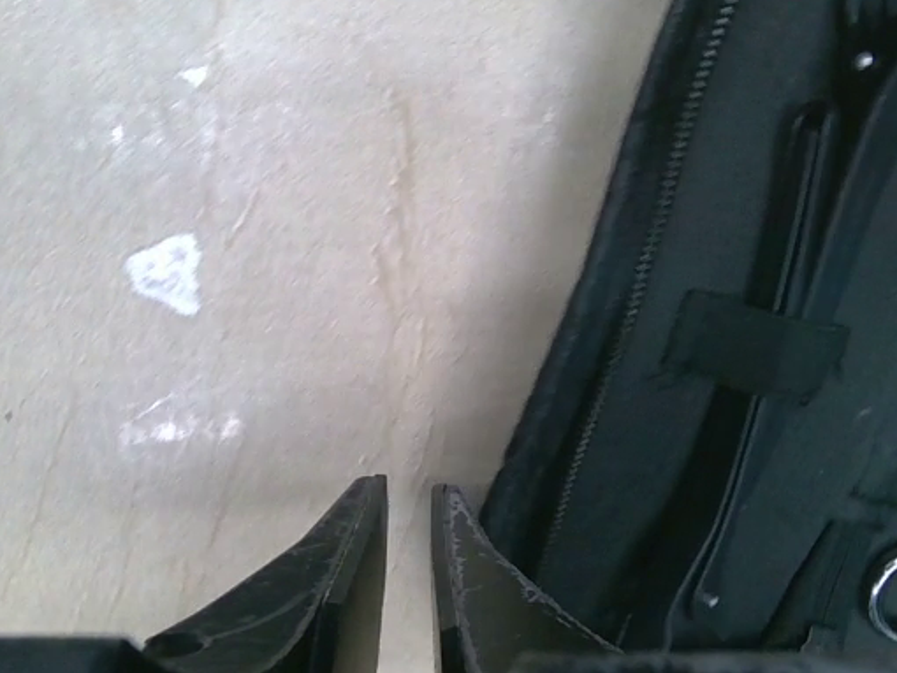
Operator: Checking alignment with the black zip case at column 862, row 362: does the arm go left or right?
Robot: right
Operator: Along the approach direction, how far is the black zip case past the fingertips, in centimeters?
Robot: 3.4
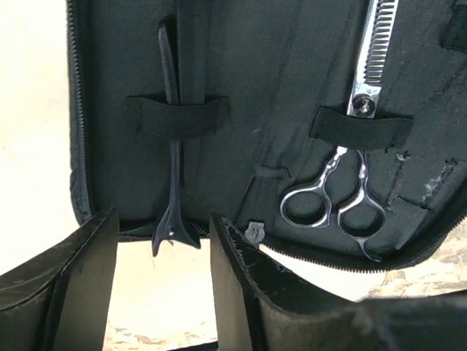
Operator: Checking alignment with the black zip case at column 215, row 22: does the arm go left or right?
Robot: right
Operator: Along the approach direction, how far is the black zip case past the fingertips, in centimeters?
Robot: 6.1
